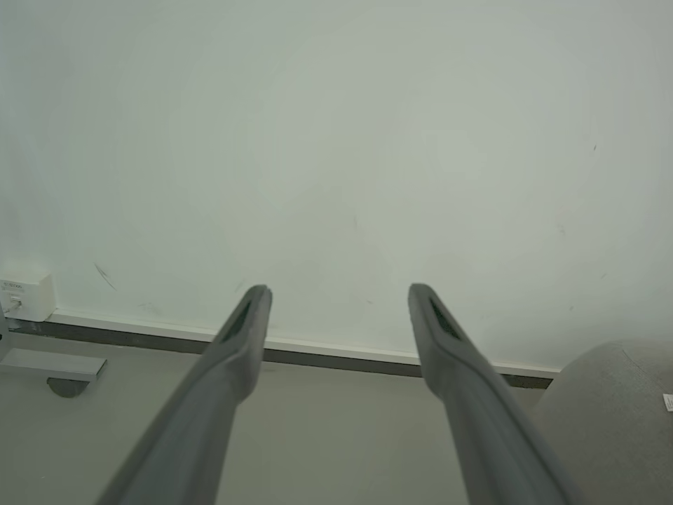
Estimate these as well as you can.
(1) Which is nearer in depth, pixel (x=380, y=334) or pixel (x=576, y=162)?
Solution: Pixel (x=576, y=162)
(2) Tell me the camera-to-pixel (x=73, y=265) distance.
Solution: 64.0 centimeters
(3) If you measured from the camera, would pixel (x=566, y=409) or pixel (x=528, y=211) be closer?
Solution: Pixel (x=566, y=409)
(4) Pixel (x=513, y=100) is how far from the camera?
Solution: 58.3 centimeters
